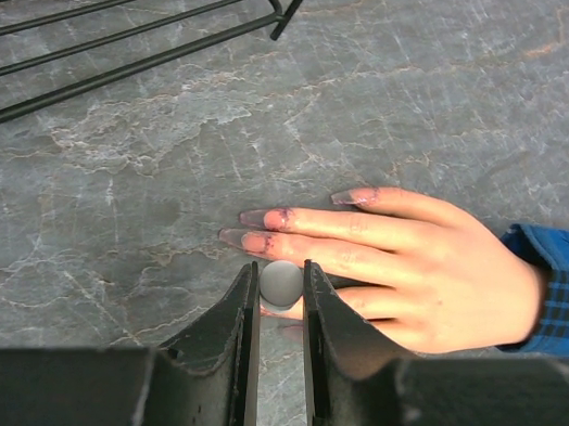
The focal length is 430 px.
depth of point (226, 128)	22 cm.
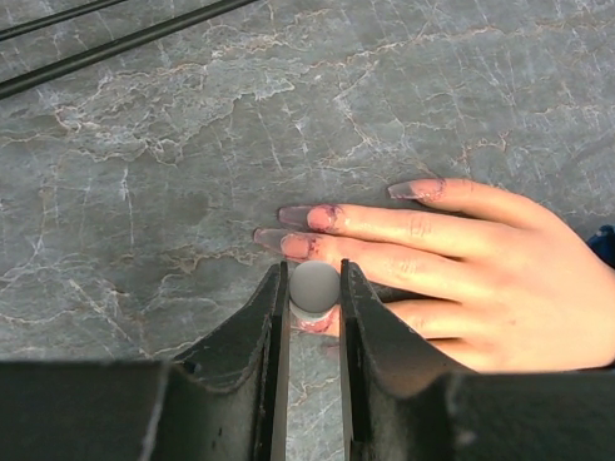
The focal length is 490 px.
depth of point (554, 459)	3 cm.
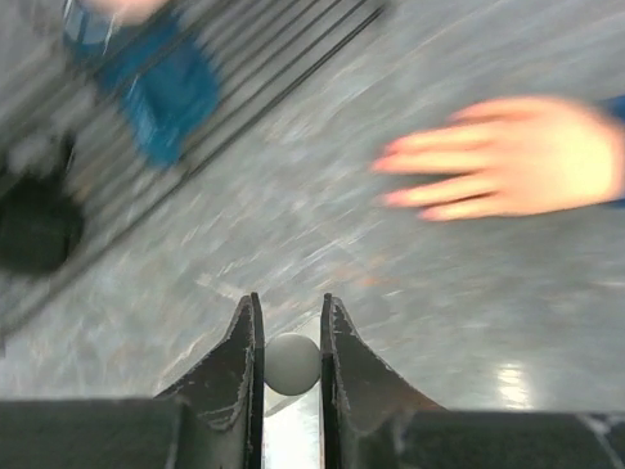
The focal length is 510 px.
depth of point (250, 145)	42 cm.
